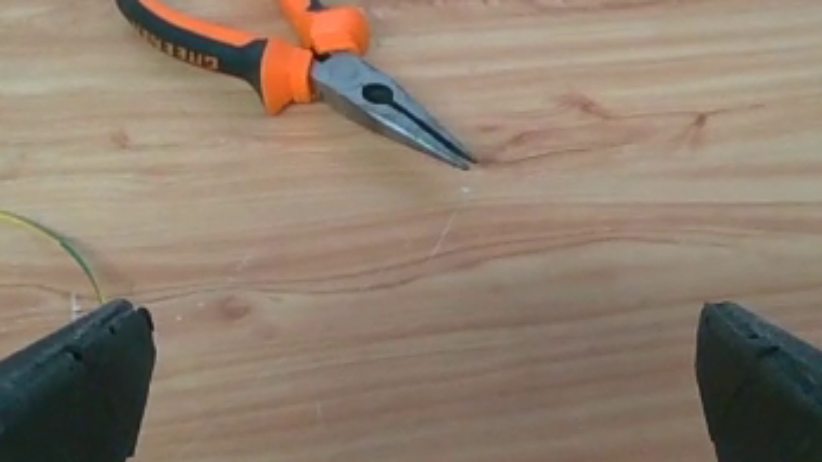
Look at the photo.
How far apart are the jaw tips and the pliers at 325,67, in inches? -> roughly 6.9in
